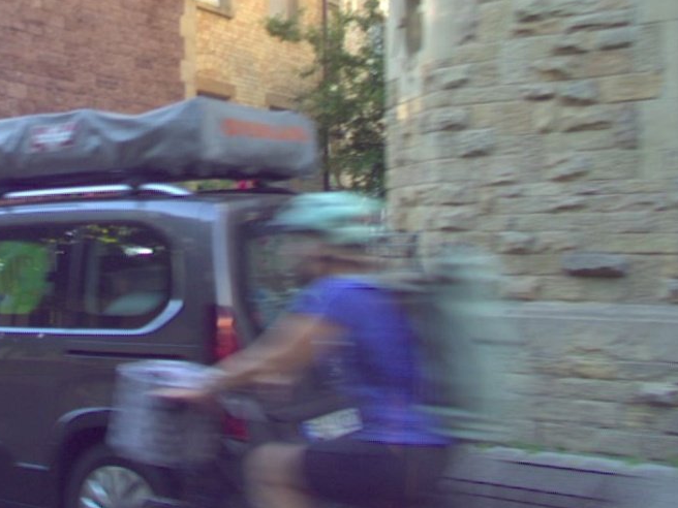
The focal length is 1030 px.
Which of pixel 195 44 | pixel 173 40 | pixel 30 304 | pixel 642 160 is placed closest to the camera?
pixel 30 304

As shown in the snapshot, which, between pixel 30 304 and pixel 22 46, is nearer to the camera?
pixel 30 304

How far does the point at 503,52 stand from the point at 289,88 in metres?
11.4

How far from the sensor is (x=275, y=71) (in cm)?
1849

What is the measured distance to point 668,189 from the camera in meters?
7.36

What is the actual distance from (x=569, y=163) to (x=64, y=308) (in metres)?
3.79

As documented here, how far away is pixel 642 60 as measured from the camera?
7.40m

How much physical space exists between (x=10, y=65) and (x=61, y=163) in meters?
7.32

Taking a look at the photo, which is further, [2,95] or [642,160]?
[2,95]

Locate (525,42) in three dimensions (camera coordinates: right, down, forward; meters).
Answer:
(1.23, -1.43, 7.70)

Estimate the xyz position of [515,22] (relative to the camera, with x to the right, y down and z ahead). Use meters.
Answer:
(1.16, -1.56, 7.65)

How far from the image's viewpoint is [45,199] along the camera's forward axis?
5.12m

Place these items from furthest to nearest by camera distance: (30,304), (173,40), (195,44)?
(195,44), (173,40), (30,304)

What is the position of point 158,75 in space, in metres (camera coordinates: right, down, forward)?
(-2.53, -2.47, 14.50)

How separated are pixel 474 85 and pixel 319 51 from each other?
12473mm

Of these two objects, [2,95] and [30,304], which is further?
[2,95]

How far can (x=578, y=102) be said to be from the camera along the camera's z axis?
7595 mm

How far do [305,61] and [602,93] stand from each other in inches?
490

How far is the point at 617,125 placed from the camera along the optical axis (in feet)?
24.6

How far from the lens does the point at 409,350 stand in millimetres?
3125

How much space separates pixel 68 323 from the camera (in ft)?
15.5

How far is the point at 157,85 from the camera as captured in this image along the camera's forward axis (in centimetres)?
1447

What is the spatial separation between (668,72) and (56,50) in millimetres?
7648
